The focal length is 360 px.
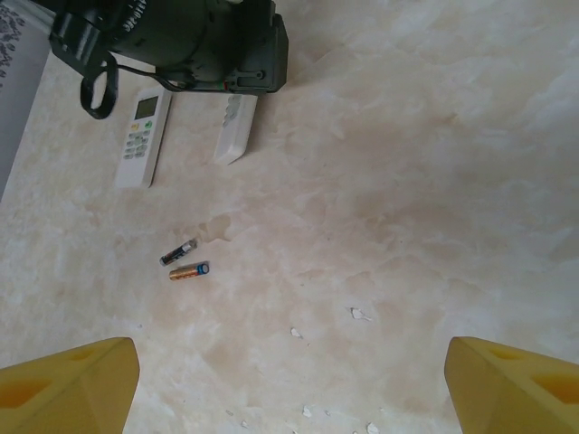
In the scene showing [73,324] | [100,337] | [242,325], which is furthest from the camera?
[73,324]

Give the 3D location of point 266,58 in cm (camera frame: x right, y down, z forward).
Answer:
(-1.7, -11.6, 25.2)

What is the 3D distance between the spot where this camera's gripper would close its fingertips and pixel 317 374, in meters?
0.177

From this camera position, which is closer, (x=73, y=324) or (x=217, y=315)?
(x=217, y=315)

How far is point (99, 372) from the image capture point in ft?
0.252

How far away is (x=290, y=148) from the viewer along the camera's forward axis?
1.050 ft

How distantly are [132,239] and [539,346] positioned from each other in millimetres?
380

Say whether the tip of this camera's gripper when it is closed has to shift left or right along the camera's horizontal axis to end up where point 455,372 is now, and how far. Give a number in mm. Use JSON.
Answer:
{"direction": "right", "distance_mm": 41}

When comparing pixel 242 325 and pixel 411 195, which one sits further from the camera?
pixel 242 325

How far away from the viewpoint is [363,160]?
11.04 inches

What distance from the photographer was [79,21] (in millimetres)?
169

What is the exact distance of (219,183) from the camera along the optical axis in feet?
1.162

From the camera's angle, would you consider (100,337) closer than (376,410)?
No

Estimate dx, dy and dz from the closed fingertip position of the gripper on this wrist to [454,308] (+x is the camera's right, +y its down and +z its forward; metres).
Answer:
(0.102, 0.020, 0.127)

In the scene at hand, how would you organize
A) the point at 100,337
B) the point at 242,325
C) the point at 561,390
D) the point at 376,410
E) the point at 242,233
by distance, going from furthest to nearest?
the point at 100,337
the point at 242,233
the point at 242,325
the point at 376,410
the point at 561,390

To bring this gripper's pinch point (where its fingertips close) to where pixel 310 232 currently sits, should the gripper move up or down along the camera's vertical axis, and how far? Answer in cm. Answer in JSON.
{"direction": "up", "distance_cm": 2.6}

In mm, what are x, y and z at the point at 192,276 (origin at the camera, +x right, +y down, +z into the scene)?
(-91, 52, 333)

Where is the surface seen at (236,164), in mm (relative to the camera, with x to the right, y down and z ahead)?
(-52, -56, 349)

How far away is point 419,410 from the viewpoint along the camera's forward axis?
0.706 ft

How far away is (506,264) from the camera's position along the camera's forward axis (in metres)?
0.213

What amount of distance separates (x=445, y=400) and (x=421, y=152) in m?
0.165

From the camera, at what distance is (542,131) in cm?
22.2

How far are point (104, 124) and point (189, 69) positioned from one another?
340mm

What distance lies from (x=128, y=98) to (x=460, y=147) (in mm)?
435

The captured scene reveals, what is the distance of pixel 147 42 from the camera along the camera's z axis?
180 millimetres

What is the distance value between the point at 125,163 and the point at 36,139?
31.2cm

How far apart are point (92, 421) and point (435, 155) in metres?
0.247
